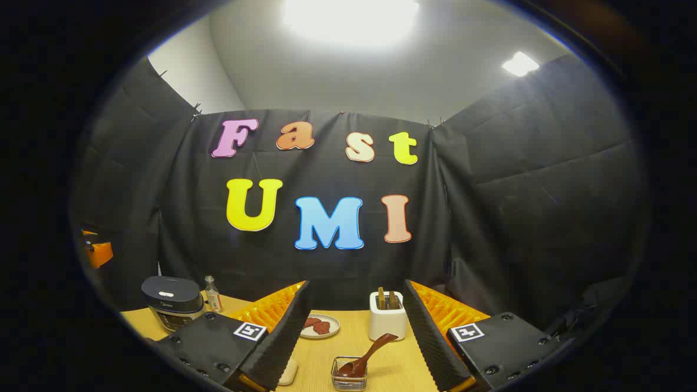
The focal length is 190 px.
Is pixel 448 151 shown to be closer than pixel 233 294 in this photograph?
No

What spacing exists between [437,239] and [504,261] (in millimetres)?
443

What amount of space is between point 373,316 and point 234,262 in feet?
2.56

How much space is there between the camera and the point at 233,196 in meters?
0.91

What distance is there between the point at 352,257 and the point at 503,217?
84.2 centimetres

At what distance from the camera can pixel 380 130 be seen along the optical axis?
124.9 cm

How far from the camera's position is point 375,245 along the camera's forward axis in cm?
99.2

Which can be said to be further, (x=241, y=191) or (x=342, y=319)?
(x=241, y=191)

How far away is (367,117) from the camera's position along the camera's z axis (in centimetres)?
126.9

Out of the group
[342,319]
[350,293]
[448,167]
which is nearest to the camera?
[342,319]

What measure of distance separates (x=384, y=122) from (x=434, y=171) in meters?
0.54

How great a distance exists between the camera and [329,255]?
93.6 centimetres

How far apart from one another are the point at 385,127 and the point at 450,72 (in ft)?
4.58

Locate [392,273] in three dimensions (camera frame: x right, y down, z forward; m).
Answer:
(0.244, 0.493, 0.960)

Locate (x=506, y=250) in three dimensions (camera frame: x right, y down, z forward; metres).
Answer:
(0.785, 0.298, 0.658)

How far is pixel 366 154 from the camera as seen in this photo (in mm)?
1161

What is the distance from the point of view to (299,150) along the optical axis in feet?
3.54

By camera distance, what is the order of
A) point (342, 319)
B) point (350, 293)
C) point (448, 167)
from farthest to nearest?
1. point (448, 167)
2. point (350, 293)
3. point (342, 319)

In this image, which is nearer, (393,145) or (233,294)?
(233,294)

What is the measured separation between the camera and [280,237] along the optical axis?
918mm

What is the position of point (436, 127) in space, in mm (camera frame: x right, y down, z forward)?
(714, -652, 1357)

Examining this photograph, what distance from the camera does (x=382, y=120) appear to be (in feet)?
4.22

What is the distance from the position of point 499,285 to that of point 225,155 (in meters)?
1.76
